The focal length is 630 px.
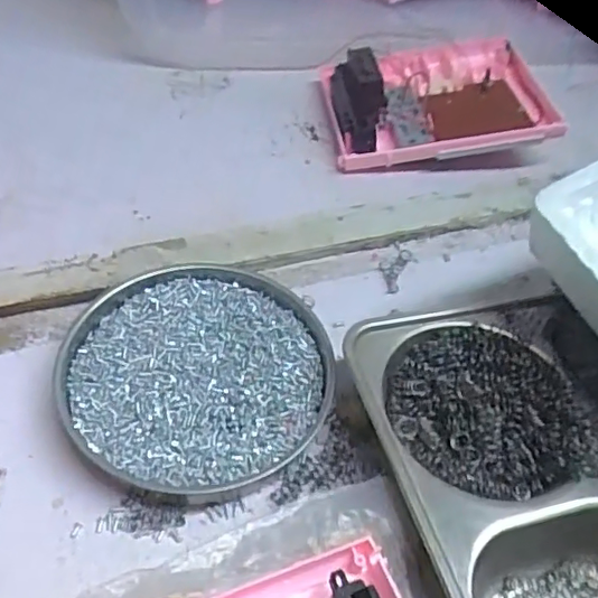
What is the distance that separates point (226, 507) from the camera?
29.7 cm

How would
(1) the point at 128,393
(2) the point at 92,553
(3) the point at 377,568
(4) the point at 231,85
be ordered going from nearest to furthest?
(3) the point at 377,568 < (2) the point at 92,553 < (1) the point at 128,393 < (4) the point at 231,85

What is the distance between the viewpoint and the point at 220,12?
0.58 meters

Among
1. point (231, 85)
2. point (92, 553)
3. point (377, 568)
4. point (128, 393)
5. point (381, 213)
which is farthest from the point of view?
point (231, 85)

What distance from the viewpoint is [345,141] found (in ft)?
1.52

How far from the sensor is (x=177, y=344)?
0.34 meters

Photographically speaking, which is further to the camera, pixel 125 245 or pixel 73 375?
pixel 125 245

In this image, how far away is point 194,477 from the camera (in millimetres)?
297

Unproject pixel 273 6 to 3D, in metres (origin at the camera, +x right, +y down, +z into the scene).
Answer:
(-0.024, -0.282, 0.610)

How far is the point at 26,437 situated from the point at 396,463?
0.18 meters

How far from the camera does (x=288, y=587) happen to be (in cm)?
24.9

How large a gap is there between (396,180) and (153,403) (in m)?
0.24

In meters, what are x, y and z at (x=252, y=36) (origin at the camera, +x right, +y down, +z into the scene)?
(-0.041, -0.232, 0.561)

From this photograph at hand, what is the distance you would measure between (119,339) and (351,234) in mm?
171

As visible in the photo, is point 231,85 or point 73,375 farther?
point 231,85

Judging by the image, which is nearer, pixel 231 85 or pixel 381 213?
pixel 381 213

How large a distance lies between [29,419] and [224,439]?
0.325ft

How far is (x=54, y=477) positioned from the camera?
0.30 meters

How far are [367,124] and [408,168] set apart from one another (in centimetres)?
4.4

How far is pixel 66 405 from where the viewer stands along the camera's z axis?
31.2 centimetres

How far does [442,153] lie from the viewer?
46.3 centimetres

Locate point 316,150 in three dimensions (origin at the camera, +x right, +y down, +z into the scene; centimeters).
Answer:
(1.3, -11.3, 48.4)

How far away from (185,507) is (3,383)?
0.395 ft
